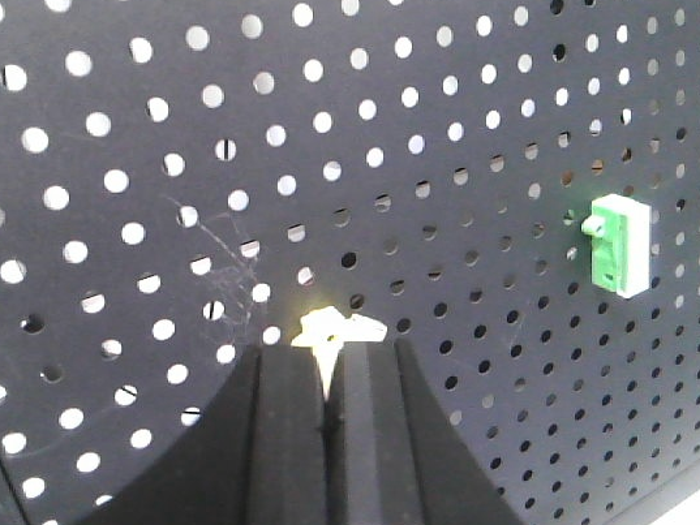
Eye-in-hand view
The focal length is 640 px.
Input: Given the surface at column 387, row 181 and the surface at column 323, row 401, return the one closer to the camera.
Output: The nearer one is the surface at column 323, row 401.
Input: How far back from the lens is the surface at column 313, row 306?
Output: 21.3 cm.
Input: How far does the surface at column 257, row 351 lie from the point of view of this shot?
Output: 10.8 cm from the camera.
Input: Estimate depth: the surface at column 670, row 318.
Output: Somewhere near 30.3 cm.
